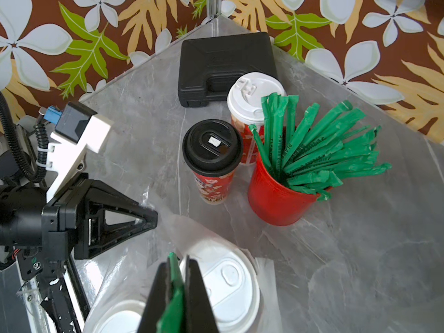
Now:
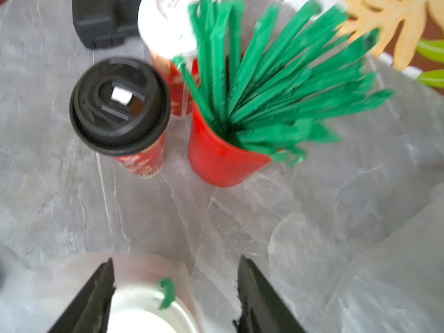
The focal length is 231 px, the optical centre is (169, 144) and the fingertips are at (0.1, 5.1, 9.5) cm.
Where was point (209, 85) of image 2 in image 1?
[270, 143]
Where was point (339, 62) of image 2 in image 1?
[359, 142]
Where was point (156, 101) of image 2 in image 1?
[235, 148]
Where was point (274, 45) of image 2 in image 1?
[317, 125]
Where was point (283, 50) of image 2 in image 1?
[324, 129]
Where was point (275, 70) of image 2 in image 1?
[318, 140]
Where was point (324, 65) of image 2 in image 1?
[351, 142]
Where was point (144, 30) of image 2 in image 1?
[230, 105]
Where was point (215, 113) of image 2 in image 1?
[272, 163]
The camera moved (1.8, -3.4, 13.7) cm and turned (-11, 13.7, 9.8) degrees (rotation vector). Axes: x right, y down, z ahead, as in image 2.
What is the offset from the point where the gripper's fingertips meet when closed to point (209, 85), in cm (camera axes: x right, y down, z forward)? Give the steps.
Same point in image 1: (270, 143)
Lens distortion: small
With the camera's turn undone = (270, 143) rotated by (11, -13.7, -9.8) degrees = (206, 88)
Disparity in x = 206 - 209 = -3 px, too small to triangulate
Depth ≈ 23.2 cm
Right of the camera ≈ 4.0 cm
Down from the camera ≈ -5.6 cm
From the fingertips = (right, down, depth) - fingertips = (4.0, -5.6, 23.2) - (0.1, 5.1, 9.5) = (3.9, -10.7, 13.7) cm
If I closed now, would that point be between the fingertips? no
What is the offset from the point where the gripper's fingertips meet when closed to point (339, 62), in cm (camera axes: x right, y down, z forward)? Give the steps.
Same point in image 1: (359, 142)
Lens distortion: small
With the camera's turn undone = (359, 142) rotated by (11, -13.7, -9.8) degrees = (278, 76)
Disparity in x = 278 - 339 = -61 px
Pixels from centre = 278 - 169 = 109 px
Depth = (focal length * move right - pixels from centre * move ahead) / disparity = (231 * 1.8 - 109 * 13.7) / (-61) = (415.8 - 1493.3) / (-61) = -1077.5 / (-61) = 17.7 cm
Right of the camera ≈ 13.0 cm
Down from the camera ≈ -5.9 cm
From the fingertips = (right, down, depth) - fingertips = (13.0, -5.9, 17.7) - (0.1, 5.1, 9.5) = (12.9, -11.0, 8.2) cm
If I closed now, would that point be between the fingertips? no
